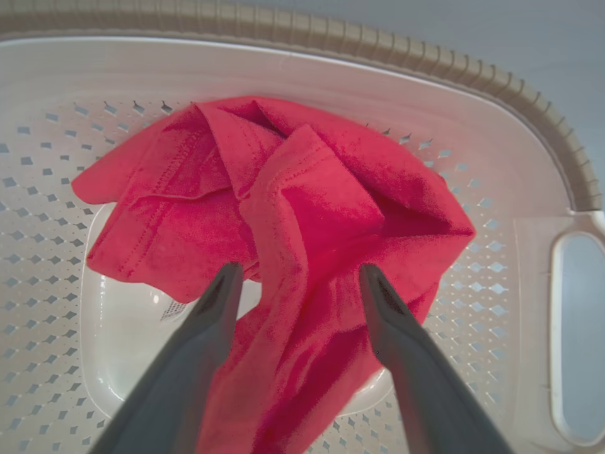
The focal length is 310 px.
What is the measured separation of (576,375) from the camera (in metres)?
0.28

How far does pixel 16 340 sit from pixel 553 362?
0.879ft

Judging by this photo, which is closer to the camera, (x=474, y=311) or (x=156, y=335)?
(x=474, y=311)

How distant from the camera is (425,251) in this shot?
0.425 ft

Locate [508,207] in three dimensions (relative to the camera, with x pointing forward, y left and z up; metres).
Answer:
(0.133, -0.090, 0.009)

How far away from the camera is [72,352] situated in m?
0.20

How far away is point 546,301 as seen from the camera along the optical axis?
122 millimetres

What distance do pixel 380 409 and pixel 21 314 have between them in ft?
0.73

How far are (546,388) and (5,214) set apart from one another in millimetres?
271

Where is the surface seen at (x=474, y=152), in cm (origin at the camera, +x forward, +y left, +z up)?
(13.6, -7.6, 3.3)

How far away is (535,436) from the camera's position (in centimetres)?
11.8

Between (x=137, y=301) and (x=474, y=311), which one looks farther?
(x=137, y=301)

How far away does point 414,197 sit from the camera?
0.13 metres

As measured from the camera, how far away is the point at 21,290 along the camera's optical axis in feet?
0.59

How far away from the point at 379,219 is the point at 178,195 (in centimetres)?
9.5

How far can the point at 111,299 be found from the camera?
0.21 meters

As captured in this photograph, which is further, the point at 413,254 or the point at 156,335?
the point at 156,335
